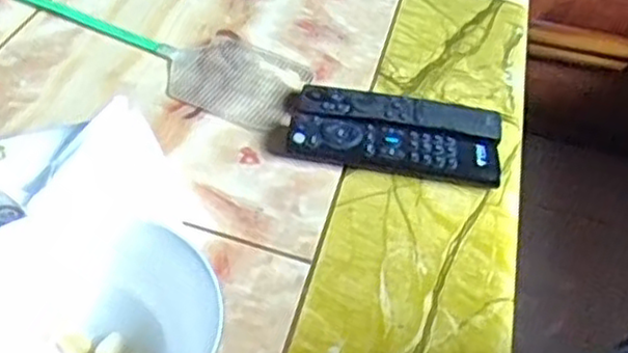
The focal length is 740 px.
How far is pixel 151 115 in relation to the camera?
1.916 ft

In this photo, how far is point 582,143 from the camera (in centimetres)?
137.1

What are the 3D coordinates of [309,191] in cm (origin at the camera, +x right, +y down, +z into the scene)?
(-0.3, 1.1, 54.6)

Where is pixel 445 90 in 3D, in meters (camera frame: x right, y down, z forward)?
(0.117, -0.077, 0.668)

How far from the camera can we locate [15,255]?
400 mm

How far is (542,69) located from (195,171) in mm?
931

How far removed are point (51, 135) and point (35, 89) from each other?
15.1 cm

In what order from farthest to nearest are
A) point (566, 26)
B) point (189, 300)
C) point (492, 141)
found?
point (566, 26)
point (492, 141)
point (189, 300)

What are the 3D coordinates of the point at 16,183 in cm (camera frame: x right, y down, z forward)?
(-17.0, 0.4, 41.1)

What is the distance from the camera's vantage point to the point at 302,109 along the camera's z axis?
1.978 ft

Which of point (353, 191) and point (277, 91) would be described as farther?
point (277, 91)

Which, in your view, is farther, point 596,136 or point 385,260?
point 596,136

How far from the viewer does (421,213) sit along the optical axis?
21.67 inches

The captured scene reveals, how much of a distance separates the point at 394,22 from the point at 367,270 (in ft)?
1.089

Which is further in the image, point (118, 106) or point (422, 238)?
point (422, 238)

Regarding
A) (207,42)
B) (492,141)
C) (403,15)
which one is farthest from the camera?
(403,15)

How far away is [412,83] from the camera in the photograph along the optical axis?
0.661 meters

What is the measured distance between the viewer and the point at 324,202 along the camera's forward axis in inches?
21.23

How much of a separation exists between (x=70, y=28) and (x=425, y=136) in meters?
0.331

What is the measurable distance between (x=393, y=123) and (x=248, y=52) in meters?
0.156

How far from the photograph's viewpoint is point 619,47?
128.0 centimetres

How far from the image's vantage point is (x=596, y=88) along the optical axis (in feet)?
4.318

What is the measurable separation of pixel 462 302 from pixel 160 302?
20.2 centimetres
